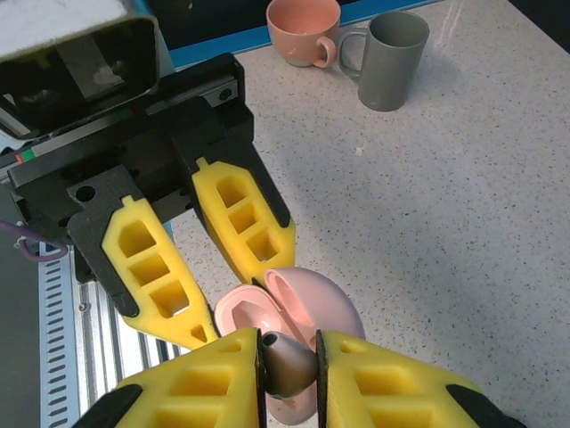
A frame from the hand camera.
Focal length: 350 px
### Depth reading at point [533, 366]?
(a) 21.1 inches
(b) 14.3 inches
b

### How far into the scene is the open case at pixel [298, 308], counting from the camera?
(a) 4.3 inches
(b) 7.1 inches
a

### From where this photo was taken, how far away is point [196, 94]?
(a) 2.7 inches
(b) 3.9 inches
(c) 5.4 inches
c

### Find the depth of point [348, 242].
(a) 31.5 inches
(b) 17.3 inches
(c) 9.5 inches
b

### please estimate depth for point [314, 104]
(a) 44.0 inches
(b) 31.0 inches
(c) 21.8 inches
c

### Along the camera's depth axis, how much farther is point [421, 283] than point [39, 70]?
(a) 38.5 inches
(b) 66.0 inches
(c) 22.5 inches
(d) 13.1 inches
d

